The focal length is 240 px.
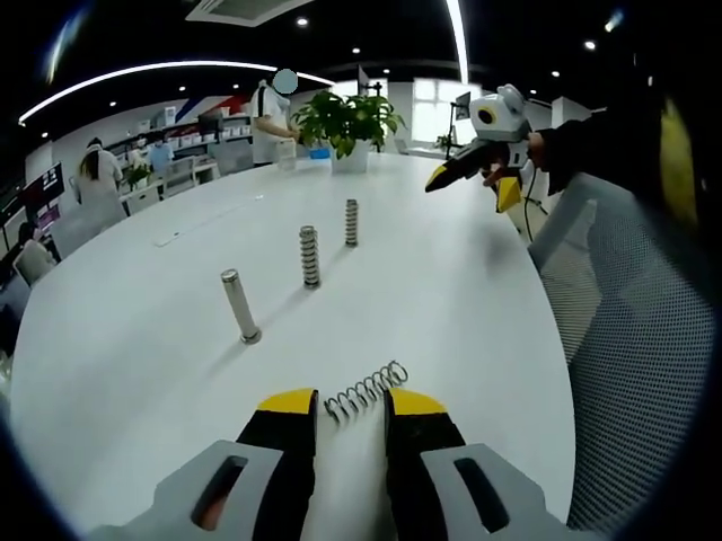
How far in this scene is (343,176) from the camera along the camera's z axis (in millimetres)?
746

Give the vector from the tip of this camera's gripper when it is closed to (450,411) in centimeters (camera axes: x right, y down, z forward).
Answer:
(5.3, 2.0, 0.4)

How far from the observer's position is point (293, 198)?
0.50 metres

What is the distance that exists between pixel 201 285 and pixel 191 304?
33mm

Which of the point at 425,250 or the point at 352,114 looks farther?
the point at 352,114

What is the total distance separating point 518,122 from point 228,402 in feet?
1.37

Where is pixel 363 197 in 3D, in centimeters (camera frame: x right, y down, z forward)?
(1.7, -18.0, 49.9)

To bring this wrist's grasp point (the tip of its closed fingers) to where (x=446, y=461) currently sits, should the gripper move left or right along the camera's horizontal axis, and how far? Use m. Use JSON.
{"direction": "right", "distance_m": 0.024}

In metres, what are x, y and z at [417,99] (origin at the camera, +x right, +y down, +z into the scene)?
(1.360, -3.967, 4.004)

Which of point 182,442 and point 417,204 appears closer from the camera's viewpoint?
point 182,442

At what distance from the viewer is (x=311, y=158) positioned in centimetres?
136.9

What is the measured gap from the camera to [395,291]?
0.22m

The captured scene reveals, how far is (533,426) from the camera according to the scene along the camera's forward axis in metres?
0.10

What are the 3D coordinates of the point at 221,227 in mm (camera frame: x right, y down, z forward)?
(-241, -96, 374)

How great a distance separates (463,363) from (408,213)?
0.32 metres

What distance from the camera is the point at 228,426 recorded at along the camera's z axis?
10.7 cm

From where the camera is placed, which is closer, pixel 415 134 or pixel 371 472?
pixel 371 472

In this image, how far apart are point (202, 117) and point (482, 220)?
4097 mm

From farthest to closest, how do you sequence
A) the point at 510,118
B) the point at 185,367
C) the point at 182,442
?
the point at 510,118
the point at 185,367
the point at 182,442

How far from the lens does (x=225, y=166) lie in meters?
2.07

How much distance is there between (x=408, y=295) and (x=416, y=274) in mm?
40

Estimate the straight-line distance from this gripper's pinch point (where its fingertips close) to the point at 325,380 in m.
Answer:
0.03

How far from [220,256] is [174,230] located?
23.3 centimetres

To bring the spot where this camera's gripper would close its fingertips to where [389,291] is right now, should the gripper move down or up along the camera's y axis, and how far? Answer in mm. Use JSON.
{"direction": "up", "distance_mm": 48}

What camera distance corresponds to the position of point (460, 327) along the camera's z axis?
0.587 ft

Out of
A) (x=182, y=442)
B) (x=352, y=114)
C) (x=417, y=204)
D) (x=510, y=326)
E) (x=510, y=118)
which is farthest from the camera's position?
(x=352, y=114)

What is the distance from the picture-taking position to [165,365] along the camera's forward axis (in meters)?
0.13
